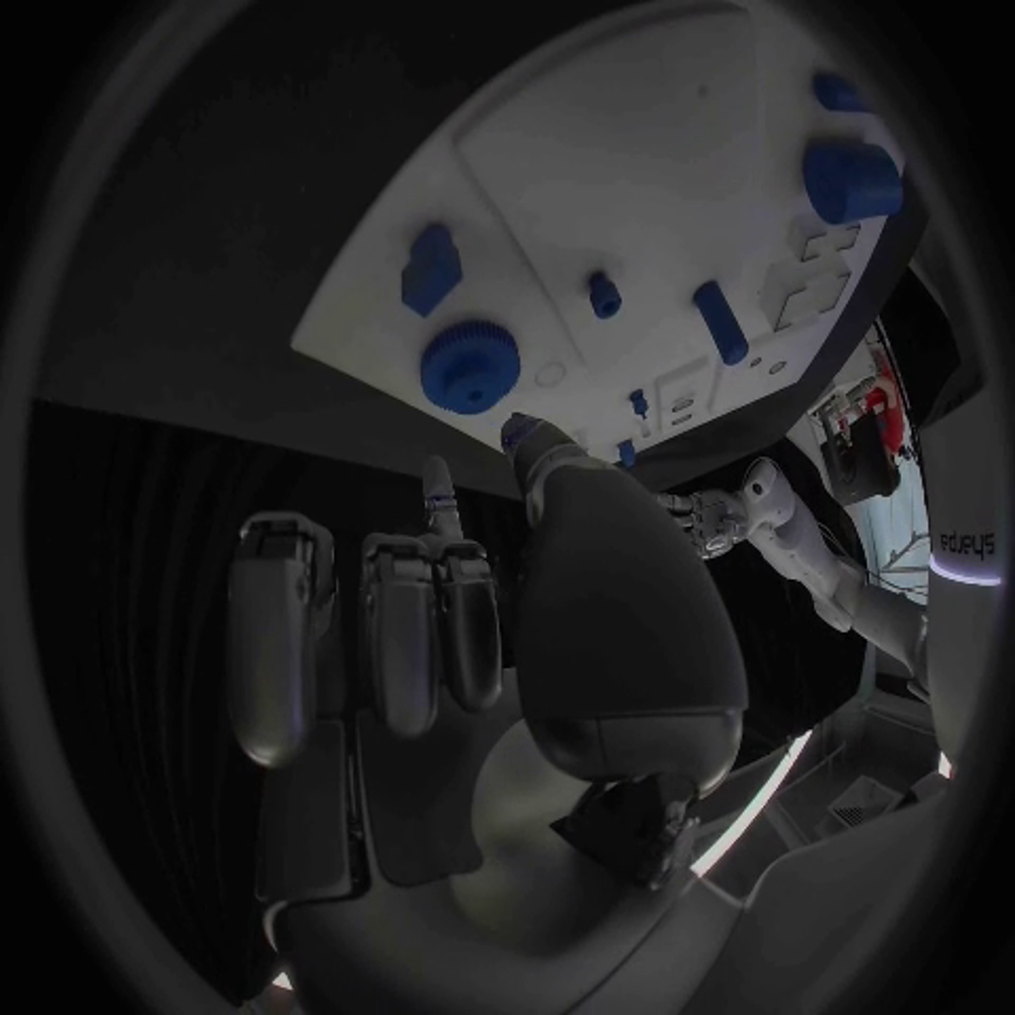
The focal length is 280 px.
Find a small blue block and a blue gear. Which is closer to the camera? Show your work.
Small blue block: pixel (432, 269), depth ≈ 8.6 cm
Blue gear: pixel (470, 362), depth ≈ 15.3 cm
Depths: 8.6 < 15.3
Answer: small blue block
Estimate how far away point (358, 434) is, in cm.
21.9
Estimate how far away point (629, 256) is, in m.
0.103
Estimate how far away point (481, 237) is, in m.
0.101
